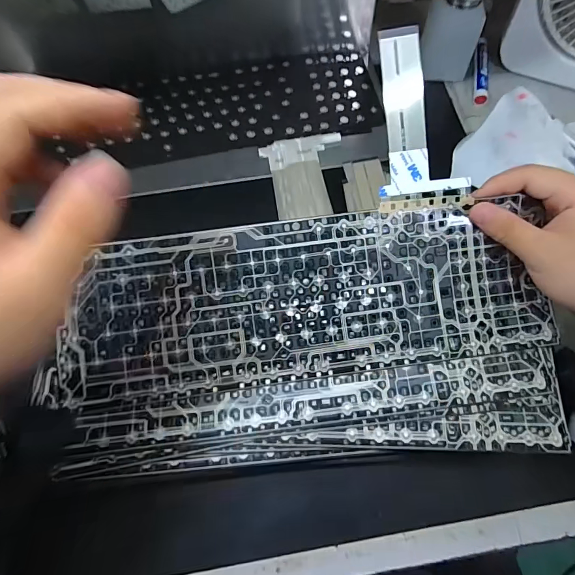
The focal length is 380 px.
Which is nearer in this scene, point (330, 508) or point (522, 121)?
point (330, 508)

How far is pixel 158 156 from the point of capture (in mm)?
413

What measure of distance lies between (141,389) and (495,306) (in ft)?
0.883

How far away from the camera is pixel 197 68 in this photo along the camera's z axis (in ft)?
1.540

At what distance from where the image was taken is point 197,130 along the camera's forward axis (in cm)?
42.7

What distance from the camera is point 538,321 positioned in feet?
0.901

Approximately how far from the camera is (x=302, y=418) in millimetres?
280

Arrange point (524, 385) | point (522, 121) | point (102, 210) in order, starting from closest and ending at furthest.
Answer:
point (102, 210), point (524, 385), point (522, 121)

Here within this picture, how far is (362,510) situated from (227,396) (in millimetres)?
130

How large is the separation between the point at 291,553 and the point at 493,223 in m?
0.274

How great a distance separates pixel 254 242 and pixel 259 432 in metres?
0.136

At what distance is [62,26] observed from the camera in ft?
1.379

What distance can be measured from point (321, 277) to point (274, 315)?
45 mm

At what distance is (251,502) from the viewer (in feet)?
0.964

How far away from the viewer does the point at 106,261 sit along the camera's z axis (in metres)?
0.297

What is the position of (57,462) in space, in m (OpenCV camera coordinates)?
(-0.151, 0.115, 0.278)

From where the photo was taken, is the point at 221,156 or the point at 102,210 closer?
the point at 102,210

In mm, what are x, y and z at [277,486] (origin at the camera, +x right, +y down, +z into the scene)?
(-6, 148, 296)

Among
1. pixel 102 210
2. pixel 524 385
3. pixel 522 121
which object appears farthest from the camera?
pixel 522 121

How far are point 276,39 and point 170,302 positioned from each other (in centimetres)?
37.8

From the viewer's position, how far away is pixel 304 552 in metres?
0.278

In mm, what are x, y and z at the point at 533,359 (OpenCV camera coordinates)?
(185, 54, 271)
